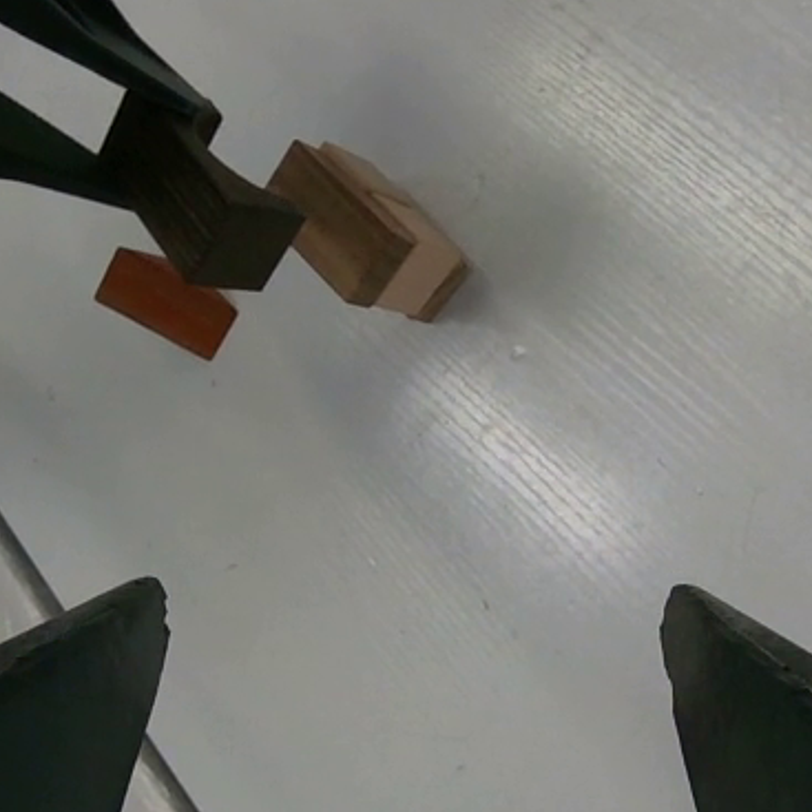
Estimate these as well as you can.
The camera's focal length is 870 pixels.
As a diptych made by cutting this image in two, which panel omits the dark block located at (222,215), right or left? Answer: right
If the camera image is displayed rotated a half-turn, which side, right or left, would the tan blocks located at (370,231) be on relative to the dark block located at (222,215)? Answer: left
